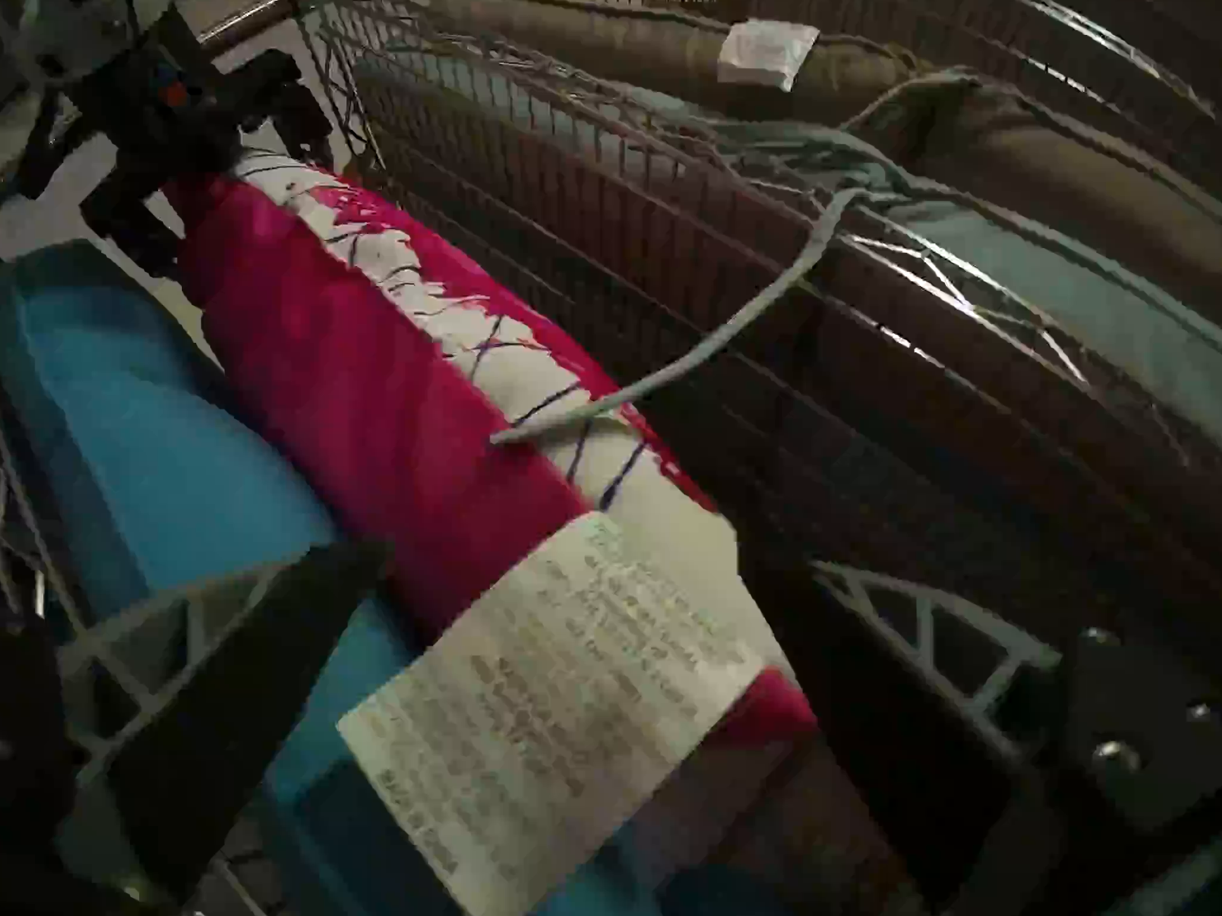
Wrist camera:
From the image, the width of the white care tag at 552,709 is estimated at 6.5cm.
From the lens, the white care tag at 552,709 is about 13.8cm away.
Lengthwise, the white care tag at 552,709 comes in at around 9.2cm.
